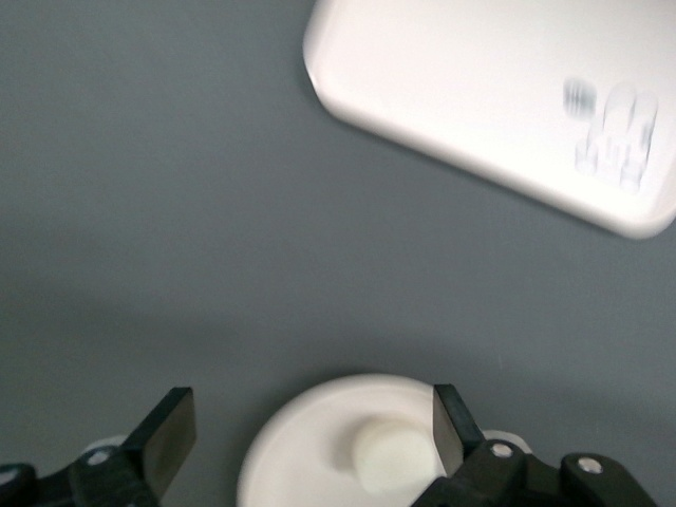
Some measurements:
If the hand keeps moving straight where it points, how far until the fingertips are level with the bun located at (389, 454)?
About 146 millimeters, forward only.
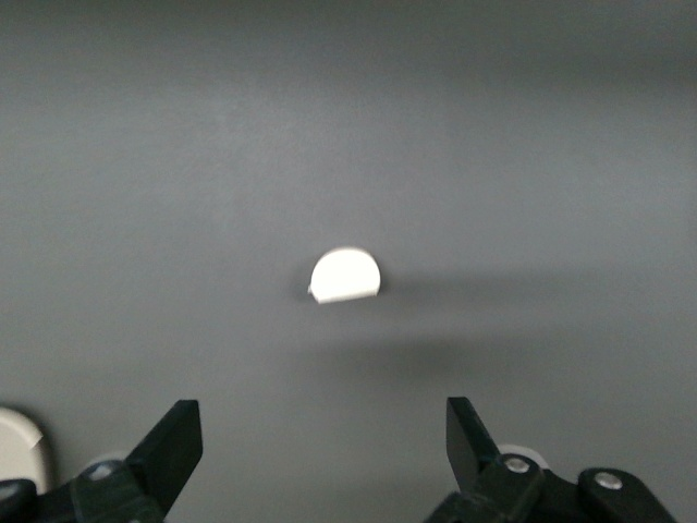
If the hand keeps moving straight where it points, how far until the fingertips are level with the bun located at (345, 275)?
About 222 millimeters, forward only.
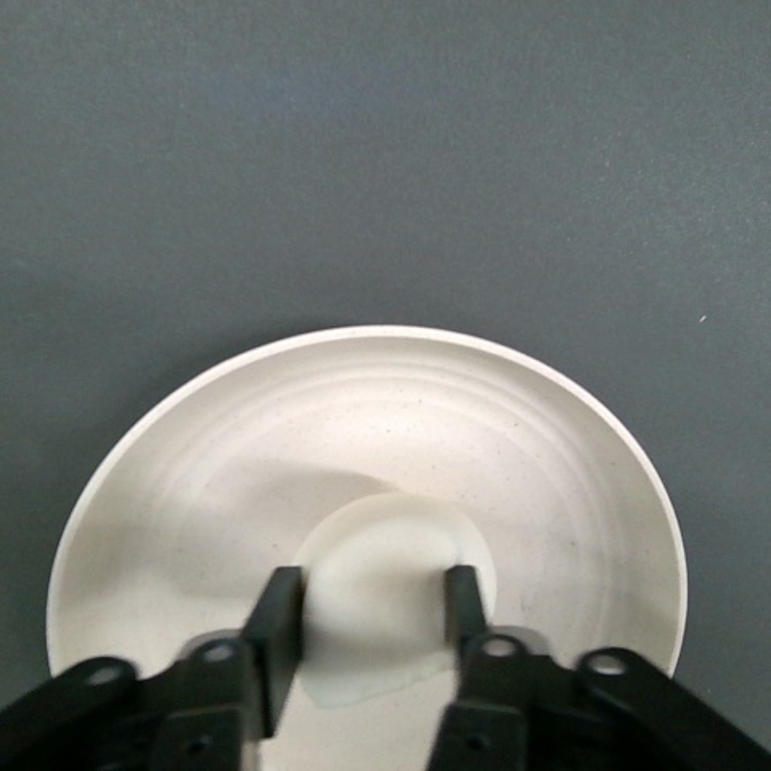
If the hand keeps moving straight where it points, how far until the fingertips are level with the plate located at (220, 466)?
About 30 millimeters, forward only.
